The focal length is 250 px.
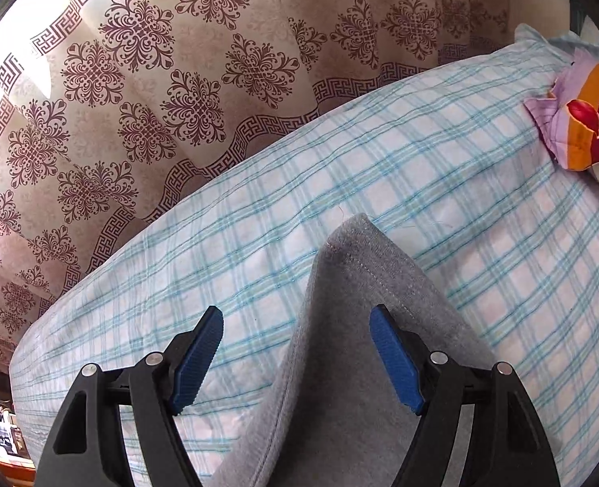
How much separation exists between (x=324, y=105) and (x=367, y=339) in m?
0.445

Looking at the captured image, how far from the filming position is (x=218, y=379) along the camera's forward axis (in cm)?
14.8

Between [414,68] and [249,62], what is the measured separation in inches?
13.12

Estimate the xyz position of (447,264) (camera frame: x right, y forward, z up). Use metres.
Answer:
(0.087, 0.126, -0.012)

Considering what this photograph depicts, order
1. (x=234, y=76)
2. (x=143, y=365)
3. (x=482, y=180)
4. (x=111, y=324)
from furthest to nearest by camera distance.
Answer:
(x=234, y=76), (x=111, y=324), (x=482, y=180), (x=143, y=365)

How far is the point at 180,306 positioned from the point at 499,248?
23.7 centimetres

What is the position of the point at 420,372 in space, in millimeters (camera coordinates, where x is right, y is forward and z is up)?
(40, 66, -42)

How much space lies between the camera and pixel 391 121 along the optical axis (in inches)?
6.80

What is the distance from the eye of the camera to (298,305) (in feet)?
0.491

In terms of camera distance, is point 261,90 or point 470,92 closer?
point 470,92

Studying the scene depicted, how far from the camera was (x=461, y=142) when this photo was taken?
0.138m

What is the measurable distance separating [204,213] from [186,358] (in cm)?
16.6

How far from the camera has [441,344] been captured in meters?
0.108

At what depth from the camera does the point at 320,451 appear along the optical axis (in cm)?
11.3

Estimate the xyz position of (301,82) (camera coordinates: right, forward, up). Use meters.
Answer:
(0.004, 0.315, 0.241)

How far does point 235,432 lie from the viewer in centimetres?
13.2

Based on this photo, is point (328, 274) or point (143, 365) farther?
point (328, 274)

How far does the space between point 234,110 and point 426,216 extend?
1.194 feet

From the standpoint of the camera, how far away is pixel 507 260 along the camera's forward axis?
11.7 centimetres

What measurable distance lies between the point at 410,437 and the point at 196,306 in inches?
6.91

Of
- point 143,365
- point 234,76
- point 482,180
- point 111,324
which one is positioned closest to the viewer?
point 143,365

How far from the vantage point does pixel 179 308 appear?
0.180 metres
